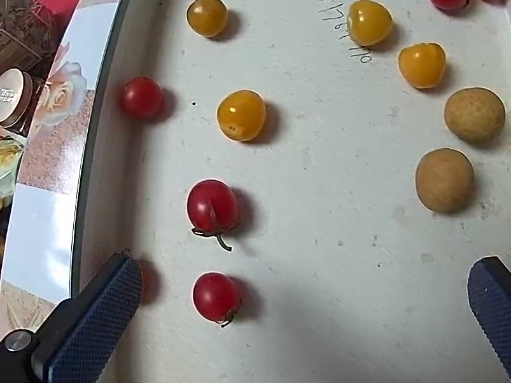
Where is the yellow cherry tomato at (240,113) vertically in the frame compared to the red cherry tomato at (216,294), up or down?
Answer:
up
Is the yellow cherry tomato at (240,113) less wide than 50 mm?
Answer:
yes
